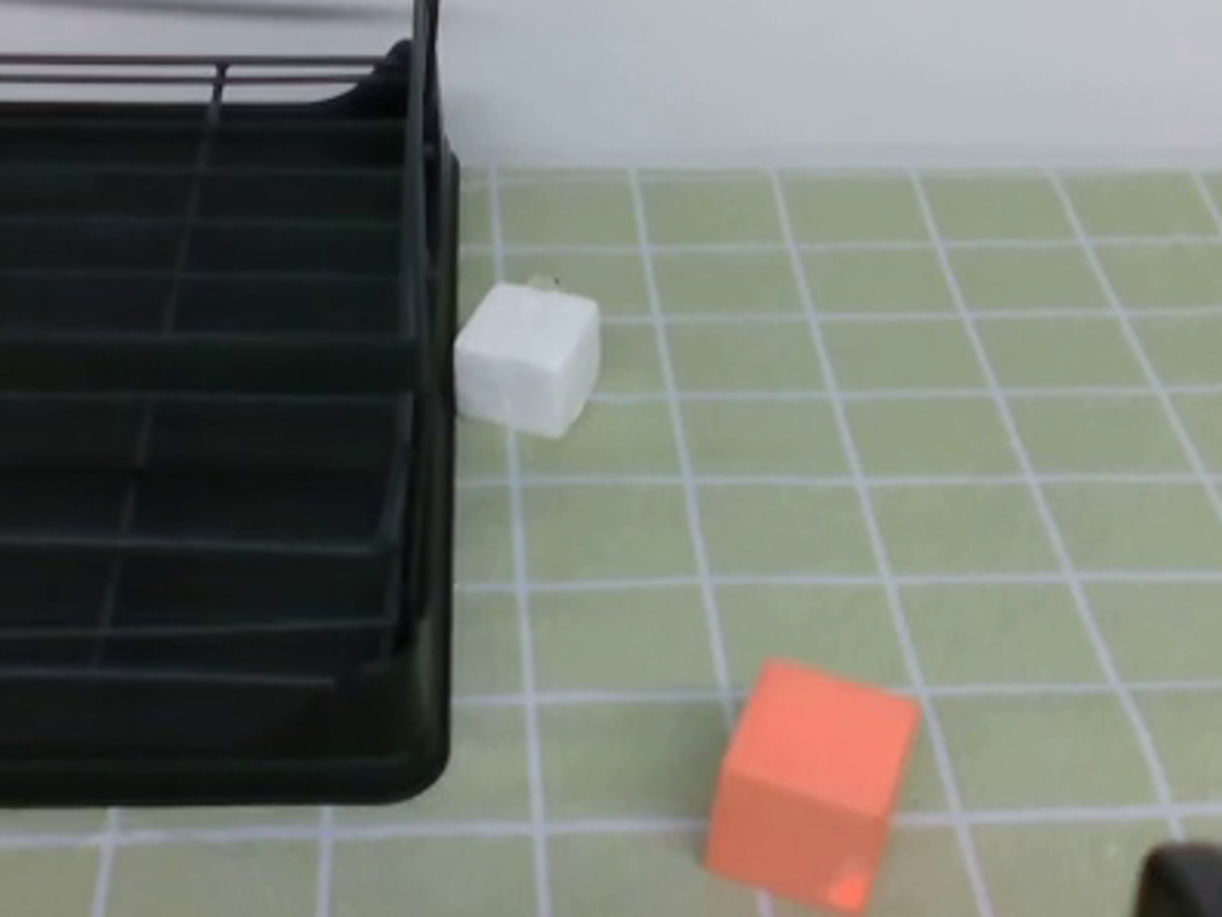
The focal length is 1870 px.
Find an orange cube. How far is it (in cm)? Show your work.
Location: (813, 785)
Edges: (779, 894), (838, 676)
Apparent span = sqrt((838 - 779)^2 + (894 - 676)^2) = 226 px
Physical span ≈ 4.9 cm
Distance from the camera = focal length * physical span / apparent span = 1870 * 4.9 / 226 = 40.5 cm
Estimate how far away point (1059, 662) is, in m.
0.475
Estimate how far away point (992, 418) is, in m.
0.552
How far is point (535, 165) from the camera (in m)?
0.667
